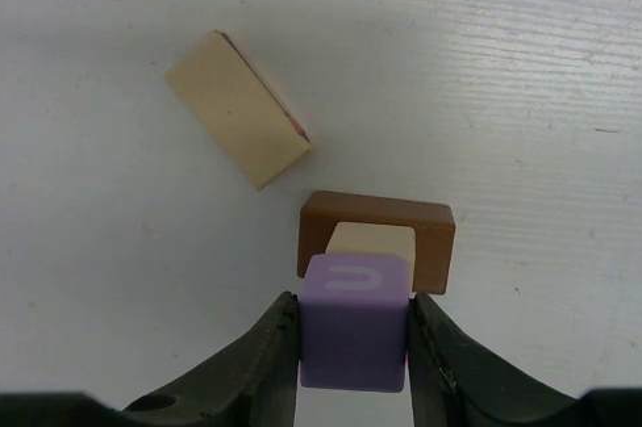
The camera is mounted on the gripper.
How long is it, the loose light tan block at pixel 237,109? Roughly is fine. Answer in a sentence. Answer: That's around 6 cm.
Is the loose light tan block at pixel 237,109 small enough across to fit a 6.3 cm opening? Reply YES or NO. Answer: YES
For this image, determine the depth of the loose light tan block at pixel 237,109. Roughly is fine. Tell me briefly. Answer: Maybe 20 cm.
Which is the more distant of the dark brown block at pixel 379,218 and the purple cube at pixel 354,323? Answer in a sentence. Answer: The dark brown block is more distant.
